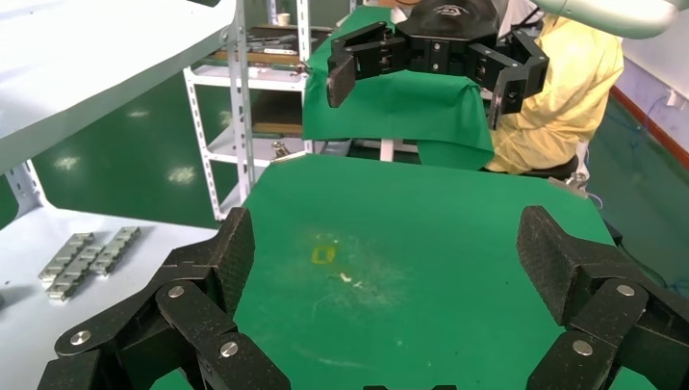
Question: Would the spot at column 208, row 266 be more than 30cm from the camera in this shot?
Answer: No.

